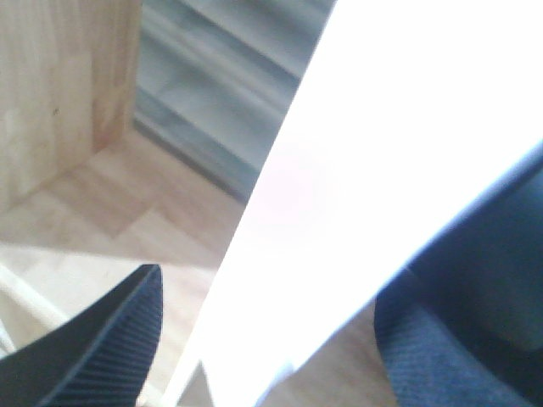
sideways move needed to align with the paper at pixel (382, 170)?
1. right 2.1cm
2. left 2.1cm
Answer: 1.
